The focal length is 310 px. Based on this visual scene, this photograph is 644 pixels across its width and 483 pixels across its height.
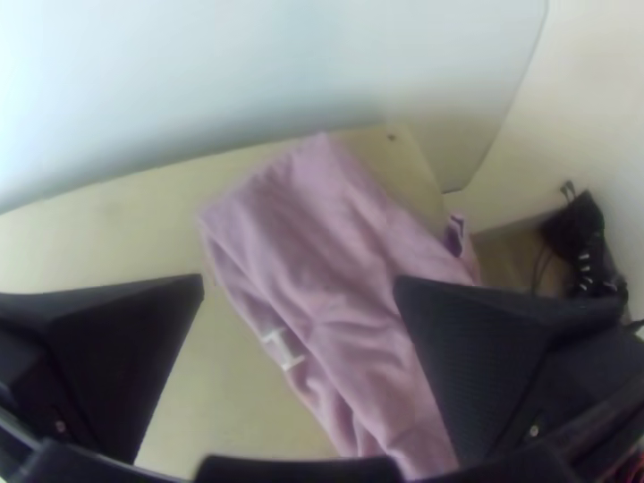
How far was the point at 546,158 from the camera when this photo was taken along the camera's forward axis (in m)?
0.63

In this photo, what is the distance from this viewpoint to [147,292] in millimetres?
70

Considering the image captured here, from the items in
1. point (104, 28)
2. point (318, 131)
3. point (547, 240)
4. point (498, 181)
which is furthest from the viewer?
point (547, 240)

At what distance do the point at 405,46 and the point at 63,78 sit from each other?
0.42 m

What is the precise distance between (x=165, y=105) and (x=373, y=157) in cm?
25.8

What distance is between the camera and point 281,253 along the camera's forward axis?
0.21m

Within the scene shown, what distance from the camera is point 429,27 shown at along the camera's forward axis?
0.959 ft

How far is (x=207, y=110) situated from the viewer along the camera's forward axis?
0.34 metres

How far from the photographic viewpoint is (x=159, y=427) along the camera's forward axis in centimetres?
17.0

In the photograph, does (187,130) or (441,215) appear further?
(187,130)

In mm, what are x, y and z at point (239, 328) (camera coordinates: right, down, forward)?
(-57, 62, 205)

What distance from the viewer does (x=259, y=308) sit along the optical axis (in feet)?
0.69

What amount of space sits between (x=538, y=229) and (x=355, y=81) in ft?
4.07

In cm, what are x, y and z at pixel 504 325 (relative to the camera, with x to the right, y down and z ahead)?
(3.9, 1.9, 5.6)

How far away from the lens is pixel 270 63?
303 millimetres

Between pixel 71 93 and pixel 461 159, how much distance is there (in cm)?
67.2

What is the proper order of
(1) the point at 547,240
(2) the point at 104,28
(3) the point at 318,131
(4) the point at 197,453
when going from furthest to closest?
1. (1) the point at 547,240
2. (3) the point at 318,131
3. (2) the point at 104,28
4. (4) the point at 197,453

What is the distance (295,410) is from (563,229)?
137.0cm

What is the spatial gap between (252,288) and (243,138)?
25.7cm

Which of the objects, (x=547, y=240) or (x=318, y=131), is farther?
(x=547, y=240)

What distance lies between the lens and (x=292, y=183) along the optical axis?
0.24 metres

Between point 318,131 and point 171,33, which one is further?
point 318,131

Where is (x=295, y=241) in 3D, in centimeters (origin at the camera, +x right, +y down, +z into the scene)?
(-1.9, 0.0, 22.0)
